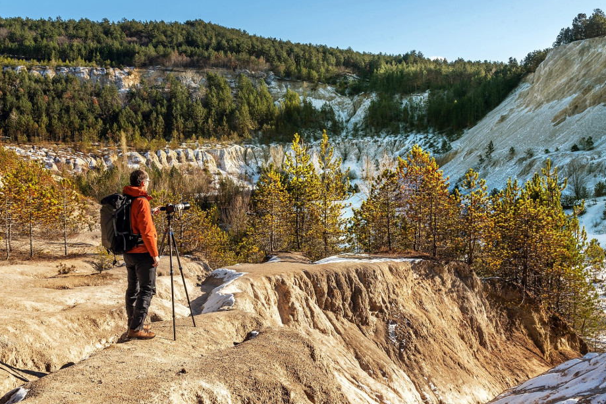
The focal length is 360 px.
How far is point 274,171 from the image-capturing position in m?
23.0

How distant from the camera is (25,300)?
9095mm

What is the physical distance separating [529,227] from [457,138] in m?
50.1

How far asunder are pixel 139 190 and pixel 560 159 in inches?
1756

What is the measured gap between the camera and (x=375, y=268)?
14.4 meters

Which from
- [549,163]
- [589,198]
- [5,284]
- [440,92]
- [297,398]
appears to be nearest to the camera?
[297,398]

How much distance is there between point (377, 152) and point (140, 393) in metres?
66.6

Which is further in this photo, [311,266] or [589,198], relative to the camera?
[589,198]

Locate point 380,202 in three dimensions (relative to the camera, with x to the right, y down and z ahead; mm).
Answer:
(4396, 40, 20328)

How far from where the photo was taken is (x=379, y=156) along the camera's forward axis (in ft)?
219

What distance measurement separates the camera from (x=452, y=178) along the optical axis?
163ft

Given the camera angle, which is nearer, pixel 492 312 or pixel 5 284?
pixel 5 284

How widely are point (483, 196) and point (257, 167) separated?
49122 millimetres

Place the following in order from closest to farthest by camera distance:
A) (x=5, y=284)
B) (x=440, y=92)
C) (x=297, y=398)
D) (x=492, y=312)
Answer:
(x=297, y=398) → (x=5, y=284) → (x=492, y=312) → (x=440, y=92)

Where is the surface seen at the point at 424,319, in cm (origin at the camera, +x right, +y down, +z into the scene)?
(491, 474, 1439)

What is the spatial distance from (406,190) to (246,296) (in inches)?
475

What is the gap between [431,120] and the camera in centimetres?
7232

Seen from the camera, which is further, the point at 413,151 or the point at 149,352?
the point at 413,151

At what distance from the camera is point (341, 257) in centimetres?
1624

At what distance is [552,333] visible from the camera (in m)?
17.4

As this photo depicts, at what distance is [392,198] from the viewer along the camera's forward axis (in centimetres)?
1999

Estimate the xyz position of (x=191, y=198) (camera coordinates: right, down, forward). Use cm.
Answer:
(-1259, -44, 4050)

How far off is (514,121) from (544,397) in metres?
53.1
